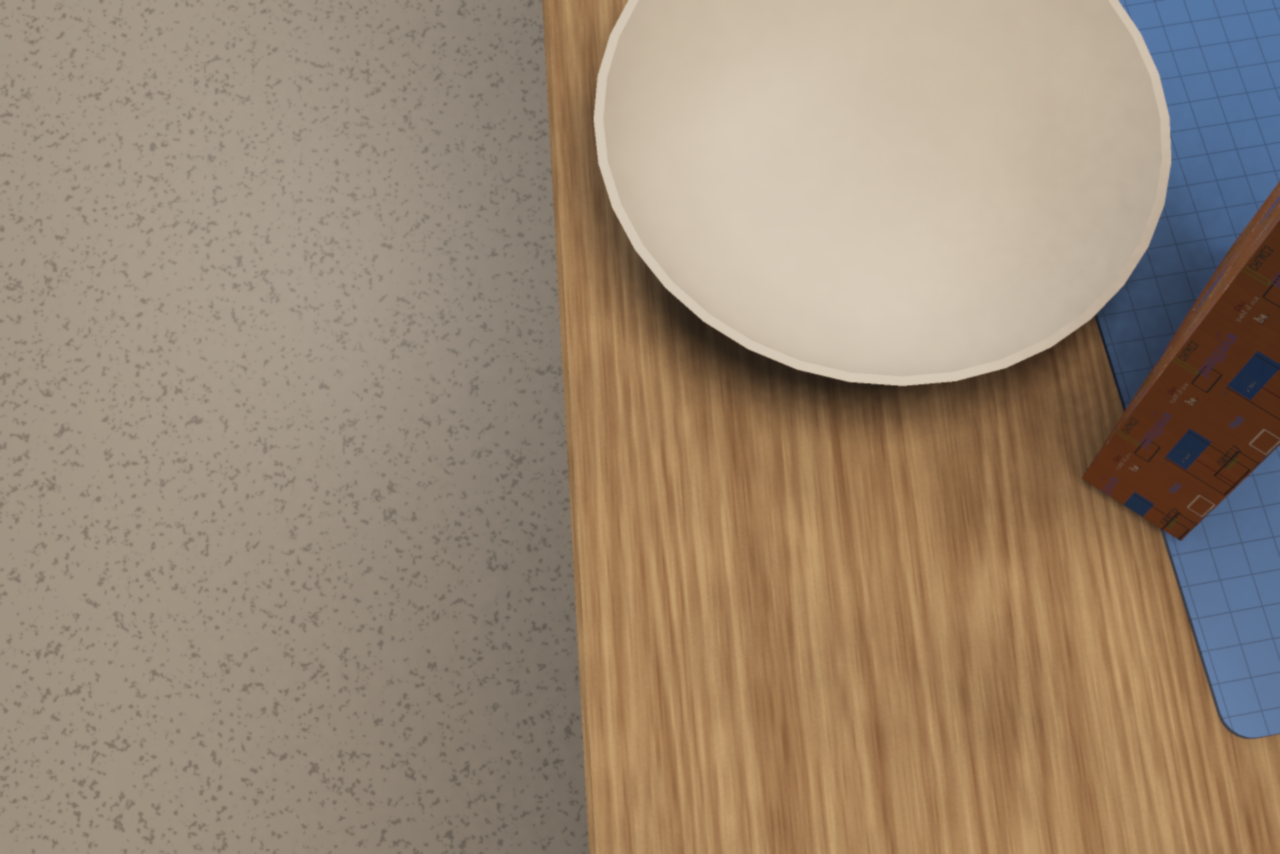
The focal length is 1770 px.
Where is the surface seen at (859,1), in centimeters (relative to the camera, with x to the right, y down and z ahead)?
(7.7, -15.0, 62.1)

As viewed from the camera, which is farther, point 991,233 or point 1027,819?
point 991,233

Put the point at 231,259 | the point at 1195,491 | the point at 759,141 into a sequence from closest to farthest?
the point at 1195,491 → the point at 759,141 → the point at 231,259

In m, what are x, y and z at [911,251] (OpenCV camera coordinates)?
(0.091, -0.059, 0.594)

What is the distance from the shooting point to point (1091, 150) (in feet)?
1.946

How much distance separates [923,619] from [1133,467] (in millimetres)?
80

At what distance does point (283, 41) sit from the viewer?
1.384 meters

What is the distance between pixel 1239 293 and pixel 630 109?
0.225m

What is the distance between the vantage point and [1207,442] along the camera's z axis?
50.3 cm

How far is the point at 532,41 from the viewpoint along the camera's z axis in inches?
54.67

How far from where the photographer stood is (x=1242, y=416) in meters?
0.480

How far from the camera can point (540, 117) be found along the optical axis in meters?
1.364

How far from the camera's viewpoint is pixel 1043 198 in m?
0.597

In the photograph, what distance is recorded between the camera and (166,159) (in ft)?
4.410

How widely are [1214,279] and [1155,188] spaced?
0.116 feet

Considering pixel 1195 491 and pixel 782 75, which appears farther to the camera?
pixel 782 75

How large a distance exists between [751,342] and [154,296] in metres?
0.859
